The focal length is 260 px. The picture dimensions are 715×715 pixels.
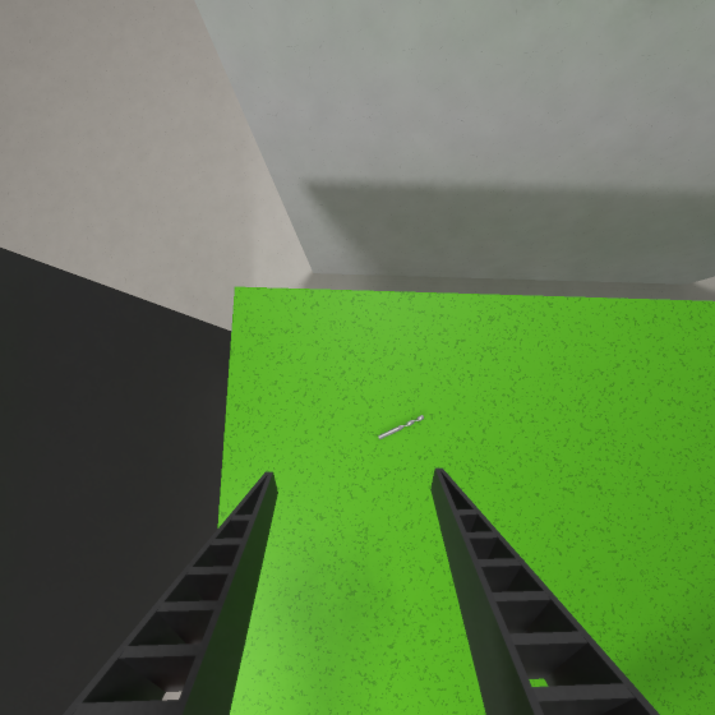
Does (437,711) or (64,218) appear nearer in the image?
(437,711)

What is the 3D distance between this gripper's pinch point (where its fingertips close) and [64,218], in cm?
176.9

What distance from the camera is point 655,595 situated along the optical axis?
366 mm

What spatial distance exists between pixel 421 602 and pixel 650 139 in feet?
2.81

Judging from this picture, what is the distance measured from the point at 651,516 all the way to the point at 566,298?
13.33 inches

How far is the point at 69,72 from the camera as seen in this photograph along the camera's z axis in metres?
1.19

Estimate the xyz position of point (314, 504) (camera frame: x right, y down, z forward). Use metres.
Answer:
(-0.062, 0.215, 0.377)

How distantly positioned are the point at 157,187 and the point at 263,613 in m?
1.55

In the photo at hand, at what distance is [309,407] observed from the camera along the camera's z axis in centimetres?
38.8

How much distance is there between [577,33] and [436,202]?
1.075ft

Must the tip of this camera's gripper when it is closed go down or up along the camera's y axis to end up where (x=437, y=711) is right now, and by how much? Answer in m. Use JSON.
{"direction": "down", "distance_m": 0.435}

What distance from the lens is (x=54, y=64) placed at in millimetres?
1191

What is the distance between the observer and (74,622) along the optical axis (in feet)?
1.37

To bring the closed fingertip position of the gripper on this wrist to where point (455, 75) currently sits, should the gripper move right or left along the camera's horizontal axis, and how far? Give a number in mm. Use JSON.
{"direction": "right", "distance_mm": 142}

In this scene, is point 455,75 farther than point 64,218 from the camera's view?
No

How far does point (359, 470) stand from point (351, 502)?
0.153 ft

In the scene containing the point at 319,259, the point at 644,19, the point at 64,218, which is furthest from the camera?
the point at 64,218

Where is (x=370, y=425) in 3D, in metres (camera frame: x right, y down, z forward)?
(0.020, 0.102, 0.385)

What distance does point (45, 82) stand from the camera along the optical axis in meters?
1.18

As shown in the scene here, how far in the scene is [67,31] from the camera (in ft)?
3.95

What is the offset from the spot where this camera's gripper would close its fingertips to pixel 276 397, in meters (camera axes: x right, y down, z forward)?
(-0.121, 0.009, 0.280)

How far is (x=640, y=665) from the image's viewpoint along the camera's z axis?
0.36 m

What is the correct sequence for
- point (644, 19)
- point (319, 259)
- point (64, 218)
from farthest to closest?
point (64, 218), point (319, 259), point (644, 19)

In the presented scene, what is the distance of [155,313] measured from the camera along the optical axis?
56.1 cm

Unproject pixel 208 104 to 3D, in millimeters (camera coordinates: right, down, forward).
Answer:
(-674, -1149, 1173)

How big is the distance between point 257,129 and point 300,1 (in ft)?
0.65

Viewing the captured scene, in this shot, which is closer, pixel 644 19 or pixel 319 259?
pixel 644 19
